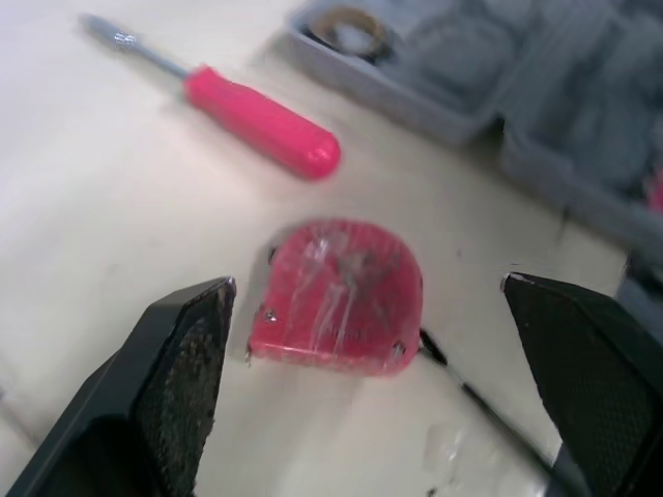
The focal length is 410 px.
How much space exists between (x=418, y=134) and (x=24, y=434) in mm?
191

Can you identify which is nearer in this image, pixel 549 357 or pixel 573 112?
pixel 549 357

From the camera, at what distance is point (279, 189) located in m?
0.175

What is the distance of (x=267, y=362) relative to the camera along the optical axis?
140 millimetres

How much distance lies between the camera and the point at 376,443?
13.1cm

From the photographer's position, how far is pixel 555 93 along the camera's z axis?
202mm

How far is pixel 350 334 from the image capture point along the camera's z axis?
0.136 metres

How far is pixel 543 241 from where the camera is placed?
0.561 ft

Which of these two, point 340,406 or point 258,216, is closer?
point 340,406

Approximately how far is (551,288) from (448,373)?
0.226ft

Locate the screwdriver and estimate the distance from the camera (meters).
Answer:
(259, 120), 0.180 meters

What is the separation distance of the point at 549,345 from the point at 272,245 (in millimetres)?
107

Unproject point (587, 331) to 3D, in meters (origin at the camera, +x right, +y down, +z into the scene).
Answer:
(0.044, 0.014, 0.071)

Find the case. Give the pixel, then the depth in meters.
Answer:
[466, 61], 0.207 meters

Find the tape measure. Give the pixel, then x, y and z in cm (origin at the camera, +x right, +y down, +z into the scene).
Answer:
(337,294), at (0.0, 1.5, 14.3)

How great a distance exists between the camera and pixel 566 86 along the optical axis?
20.6cm

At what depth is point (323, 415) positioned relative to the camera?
0.134 m

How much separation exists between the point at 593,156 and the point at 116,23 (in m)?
0.255

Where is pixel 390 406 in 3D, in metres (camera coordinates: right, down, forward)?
(0.018, 0.052, 0.136)

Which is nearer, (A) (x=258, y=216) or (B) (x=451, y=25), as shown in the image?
(A) (x=258, y=216)
